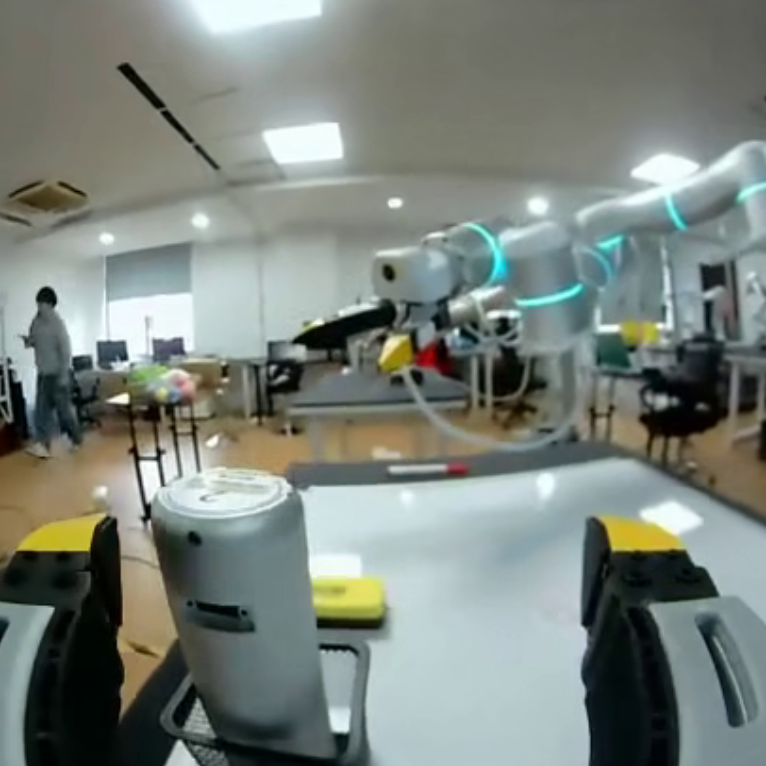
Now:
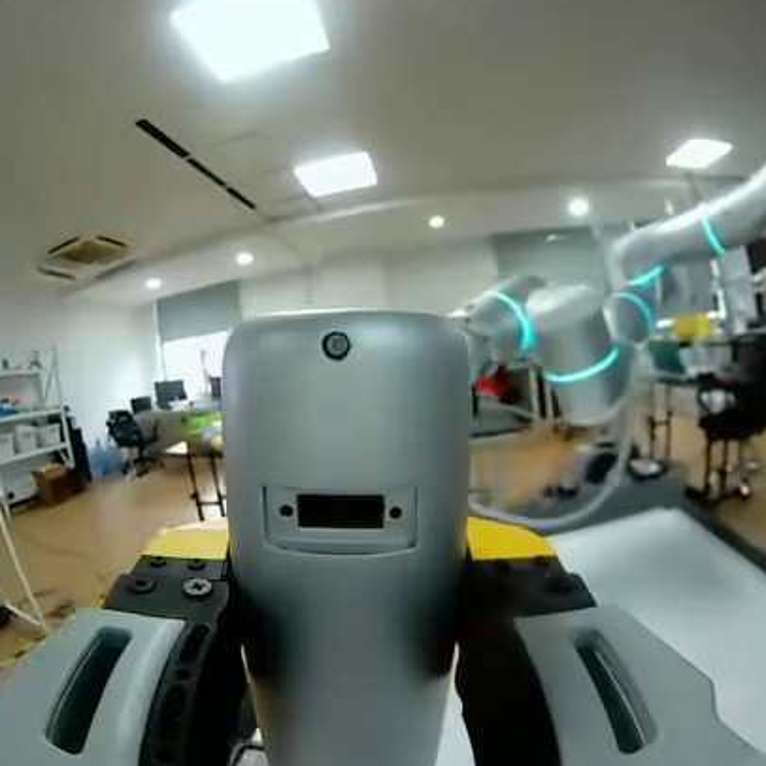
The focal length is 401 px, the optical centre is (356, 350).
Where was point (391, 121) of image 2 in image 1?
[367, 97]
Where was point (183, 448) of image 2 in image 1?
[126, 398]
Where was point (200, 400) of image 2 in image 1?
[141, 362]
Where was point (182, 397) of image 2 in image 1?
[123, 358]
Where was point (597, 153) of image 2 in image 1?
[564, 155]
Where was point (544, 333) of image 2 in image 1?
[515, 259]
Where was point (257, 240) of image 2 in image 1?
[215, 203]
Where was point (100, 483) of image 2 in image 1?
[37, 441]
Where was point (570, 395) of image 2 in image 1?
[537, 318]
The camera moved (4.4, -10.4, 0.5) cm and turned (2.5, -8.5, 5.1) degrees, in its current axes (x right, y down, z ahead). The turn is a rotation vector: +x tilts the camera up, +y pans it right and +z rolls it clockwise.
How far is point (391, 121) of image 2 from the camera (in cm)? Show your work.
Match in image 1: (367, 97)
Lens distortion: too large to triangulate
Estimated depth ≈ 244.3 cm
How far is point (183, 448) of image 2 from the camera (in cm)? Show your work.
Match in image 1: (126, 398)
Lens distortion: too large to triangulate
Estimated depth ≈ 201.9 cm
